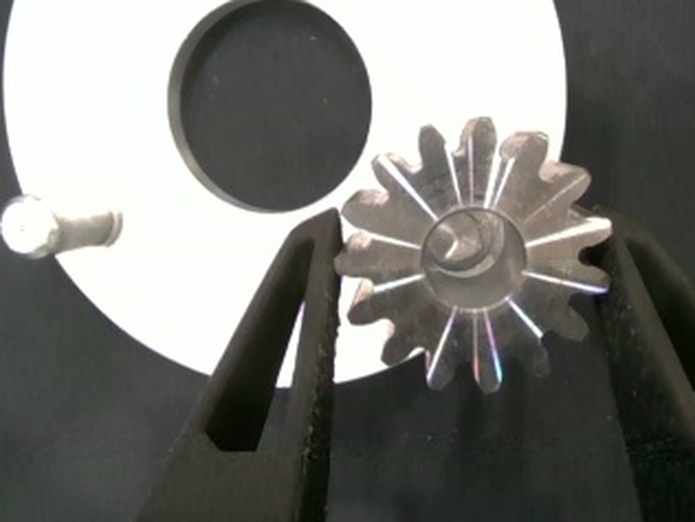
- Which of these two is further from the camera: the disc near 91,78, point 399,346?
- The disc near 91,78, by depth.
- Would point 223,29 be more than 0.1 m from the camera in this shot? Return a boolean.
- true
